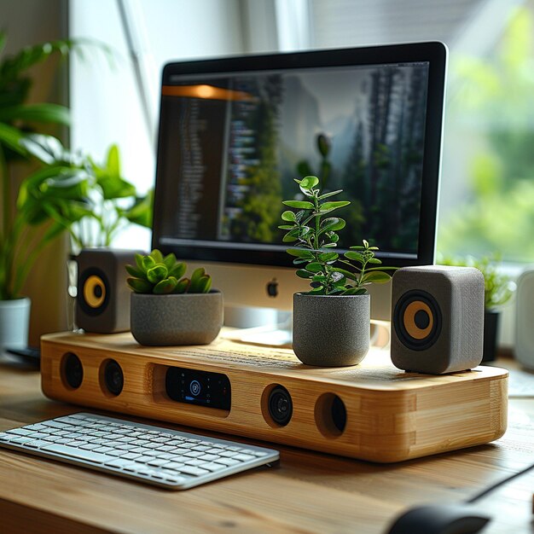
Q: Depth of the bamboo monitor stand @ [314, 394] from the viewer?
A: Its depth is about 151 cm.
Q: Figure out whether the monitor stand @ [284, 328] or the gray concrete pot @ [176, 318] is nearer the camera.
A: The gray concrete pot is closest.
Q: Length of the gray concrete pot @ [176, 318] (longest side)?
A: I'd put the gray concrete pot @ [176, 318] at 12 cm.
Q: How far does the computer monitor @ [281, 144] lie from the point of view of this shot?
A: The camera is 185 cm from the computer monitor @ [281, 144].
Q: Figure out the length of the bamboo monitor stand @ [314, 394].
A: Probably 54 cm.
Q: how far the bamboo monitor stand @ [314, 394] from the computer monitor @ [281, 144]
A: Estimated: 46 cm.
